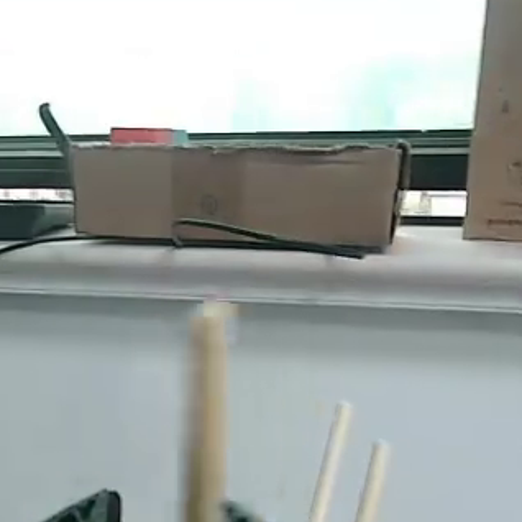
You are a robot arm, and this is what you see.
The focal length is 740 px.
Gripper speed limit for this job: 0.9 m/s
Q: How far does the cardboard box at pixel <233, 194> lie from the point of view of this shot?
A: 400 mm
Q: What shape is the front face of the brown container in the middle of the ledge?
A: A long rectangle
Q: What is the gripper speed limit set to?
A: 0.9 m/s
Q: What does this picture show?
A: A low brown cardboard box sits on a ledge in front of a bright window, with pale sticks rising in the foreground.
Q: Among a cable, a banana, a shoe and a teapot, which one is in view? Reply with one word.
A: Cable
